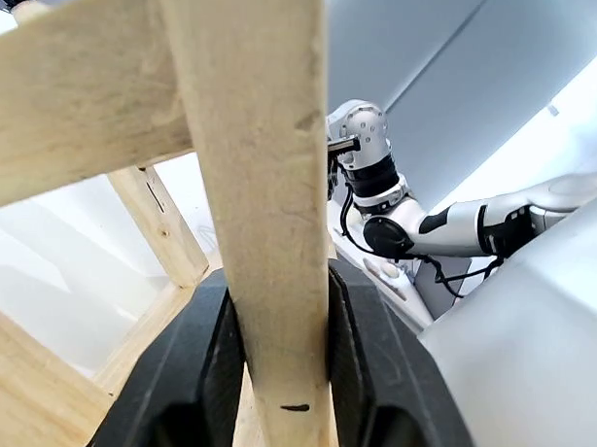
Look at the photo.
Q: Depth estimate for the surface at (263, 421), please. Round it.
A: In camera coordinates, the surface at (263, 421) has a depth of 10 centimetres.
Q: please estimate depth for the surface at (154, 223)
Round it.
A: Along the camera's viewing axis, the surface at (154, 223) is 29 centimetres out.
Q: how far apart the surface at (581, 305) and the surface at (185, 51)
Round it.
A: The distance of the surface at (581, 305) from the surface at (185, 51) is about 28 centimetres.
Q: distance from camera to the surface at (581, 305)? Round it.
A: The range from the camera to the surface at (581, 305) is 21 centimetres.
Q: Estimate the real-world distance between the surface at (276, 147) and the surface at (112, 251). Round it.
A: Taking depth into account, the surface at (276, 147) and the surface at (112, 251) are 38 centimetres apart.
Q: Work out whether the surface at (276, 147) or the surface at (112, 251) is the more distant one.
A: In this photo, of the surface at (276, 147) and the surface at (112, 251), the more distant one is the surface at (112, 251).
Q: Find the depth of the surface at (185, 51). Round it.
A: Along the camera's viewing axis, the surface at (185, 51) is 6 centimetres out.
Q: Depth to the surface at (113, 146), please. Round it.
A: The distance between the camera and the surface at (113, 146) comes out to 7 centimetres.
